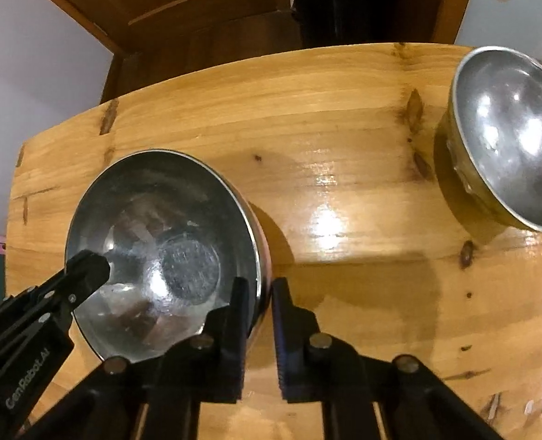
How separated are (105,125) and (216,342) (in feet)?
0.847

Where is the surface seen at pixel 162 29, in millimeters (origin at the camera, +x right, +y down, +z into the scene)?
(-504, -896, 1047)

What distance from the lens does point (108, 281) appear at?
6.00 inches

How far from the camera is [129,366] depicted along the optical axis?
0.221 ft

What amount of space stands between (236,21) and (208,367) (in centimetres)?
134.4

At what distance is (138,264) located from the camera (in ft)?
0.529

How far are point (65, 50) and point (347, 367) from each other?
54.77 inches

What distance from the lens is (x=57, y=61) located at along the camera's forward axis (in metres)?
0.788

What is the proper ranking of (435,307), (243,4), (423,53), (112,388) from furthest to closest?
(243,4) → (423,53) → (435,307) → (112,388)

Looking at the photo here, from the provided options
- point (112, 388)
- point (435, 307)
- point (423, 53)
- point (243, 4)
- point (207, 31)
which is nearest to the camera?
point (112, 388)

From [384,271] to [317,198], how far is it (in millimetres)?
63

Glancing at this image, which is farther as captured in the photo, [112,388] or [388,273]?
[388,273]

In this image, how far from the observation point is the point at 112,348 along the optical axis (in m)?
0.131

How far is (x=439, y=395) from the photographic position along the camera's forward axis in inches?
2.14

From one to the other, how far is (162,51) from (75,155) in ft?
3.871

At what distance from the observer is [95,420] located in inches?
1.77

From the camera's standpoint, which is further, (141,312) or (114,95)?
(114,95)

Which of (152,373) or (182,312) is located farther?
(182,312)

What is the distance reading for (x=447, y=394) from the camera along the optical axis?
0.054 m

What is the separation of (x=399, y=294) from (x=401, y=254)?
0.081 ft

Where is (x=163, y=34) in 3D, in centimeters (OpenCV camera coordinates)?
(-50.6, -89.0, 107.6)

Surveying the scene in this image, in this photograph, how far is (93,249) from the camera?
15.0cm

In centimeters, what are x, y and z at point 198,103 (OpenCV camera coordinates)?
(-6.0, -9.6, 21.5)
